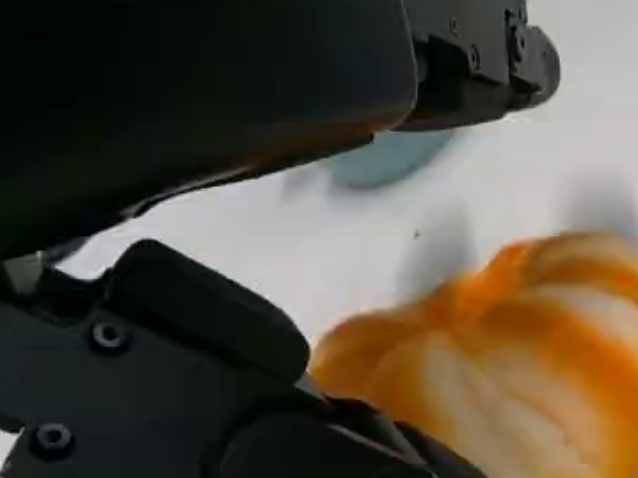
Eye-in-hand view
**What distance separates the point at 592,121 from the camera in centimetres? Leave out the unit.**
24.5

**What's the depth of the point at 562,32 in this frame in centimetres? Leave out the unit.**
29.7

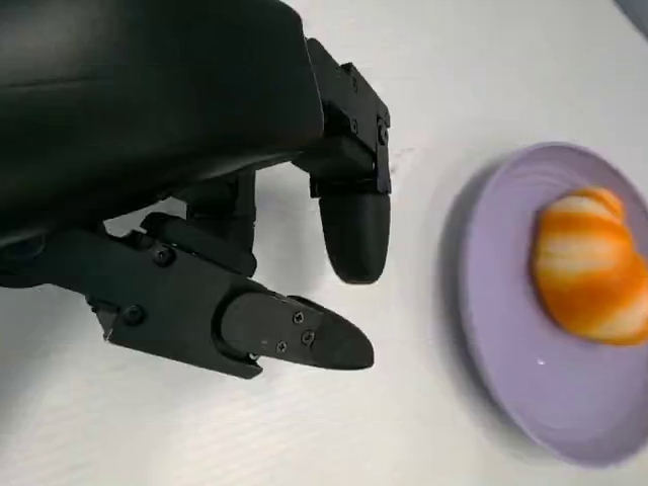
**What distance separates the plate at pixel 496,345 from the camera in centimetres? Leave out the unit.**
24.7

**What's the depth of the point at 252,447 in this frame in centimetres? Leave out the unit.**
18.5

